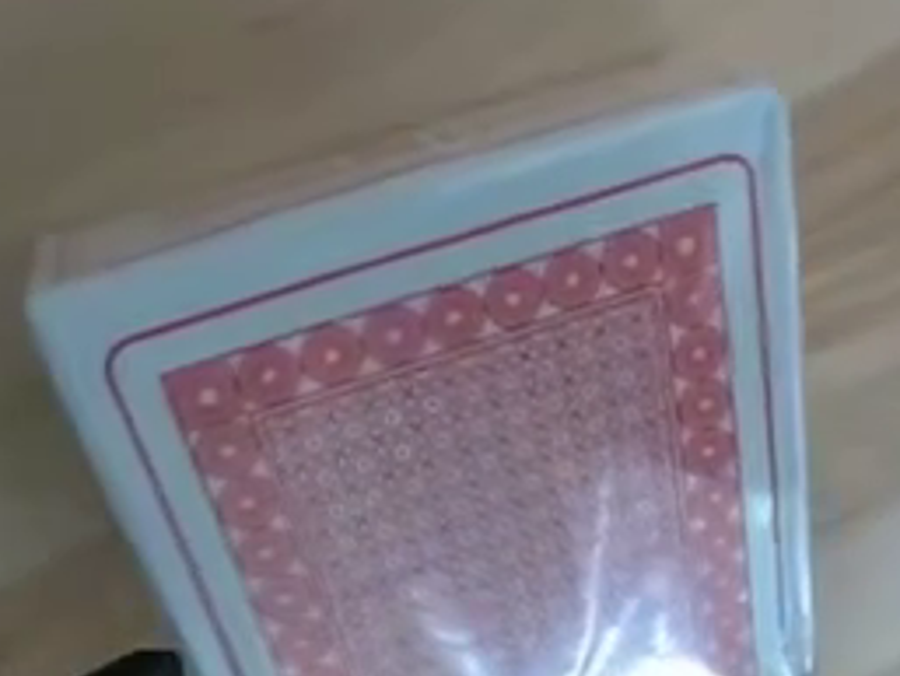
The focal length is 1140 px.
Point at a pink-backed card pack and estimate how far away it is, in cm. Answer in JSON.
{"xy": [432, 394], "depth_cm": 11.6}
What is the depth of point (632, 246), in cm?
11.3
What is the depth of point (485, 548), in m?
0.127
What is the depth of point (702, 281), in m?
0.118
